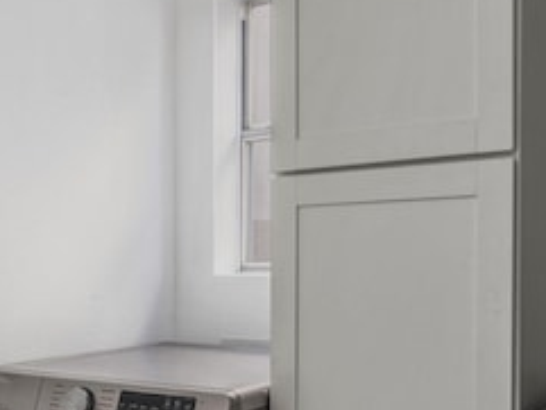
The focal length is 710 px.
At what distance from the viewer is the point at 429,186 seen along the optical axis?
1.18 meters

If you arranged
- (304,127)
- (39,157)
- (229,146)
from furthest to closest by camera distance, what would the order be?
1. (229,146)
2. (39,157)
3. (304,127)

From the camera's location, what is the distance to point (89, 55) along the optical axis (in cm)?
209

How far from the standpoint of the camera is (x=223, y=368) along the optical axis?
1.64m

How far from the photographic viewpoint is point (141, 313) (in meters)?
2.21

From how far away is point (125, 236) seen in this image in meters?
2.17

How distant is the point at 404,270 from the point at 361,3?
1.54ft

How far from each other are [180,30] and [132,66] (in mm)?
264

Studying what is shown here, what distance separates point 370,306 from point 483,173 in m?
0.29

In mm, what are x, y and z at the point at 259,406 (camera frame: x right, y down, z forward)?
(-26, 383, 1321)

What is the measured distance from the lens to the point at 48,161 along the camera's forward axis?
76.4 inches

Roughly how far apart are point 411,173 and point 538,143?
232 millimetres

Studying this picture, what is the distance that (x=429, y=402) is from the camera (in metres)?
1.15

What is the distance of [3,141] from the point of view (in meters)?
1.82

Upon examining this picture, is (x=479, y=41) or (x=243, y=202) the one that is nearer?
(x=479, y=41)

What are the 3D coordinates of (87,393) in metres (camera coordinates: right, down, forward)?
(-0.38, 0.38, 1.42)

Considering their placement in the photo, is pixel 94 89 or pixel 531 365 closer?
pixel 531 365

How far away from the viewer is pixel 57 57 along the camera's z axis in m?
1.99

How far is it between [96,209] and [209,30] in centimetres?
70

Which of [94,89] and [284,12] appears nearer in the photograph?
[284,12]

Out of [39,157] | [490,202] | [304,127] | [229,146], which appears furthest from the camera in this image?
[229,146]

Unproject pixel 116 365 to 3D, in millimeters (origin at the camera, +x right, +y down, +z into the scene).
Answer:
(-378, 391, 1696)

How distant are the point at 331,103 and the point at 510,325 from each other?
1.63ft
